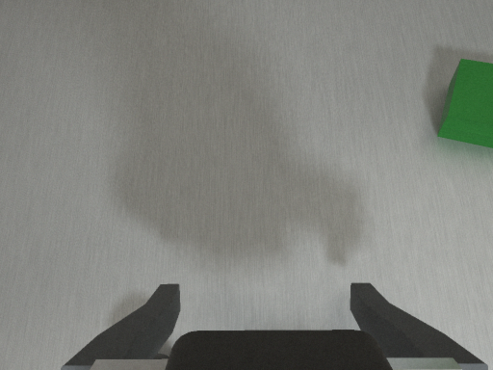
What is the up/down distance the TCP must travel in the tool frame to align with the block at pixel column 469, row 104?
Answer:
Up by 8.3 centimeters
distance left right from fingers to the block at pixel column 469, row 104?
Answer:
Right by 10.3 centimeters
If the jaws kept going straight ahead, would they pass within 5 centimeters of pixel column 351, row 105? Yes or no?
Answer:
No
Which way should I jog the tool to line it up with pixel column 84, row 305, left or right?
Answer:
Left
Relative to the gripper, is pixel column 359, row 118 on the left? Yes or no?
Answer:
No
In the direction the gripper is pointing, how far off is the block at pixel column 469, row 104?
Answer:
4.3 centimeters
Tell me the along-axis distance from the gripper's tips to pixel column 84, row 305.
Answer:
4.5 centimeters
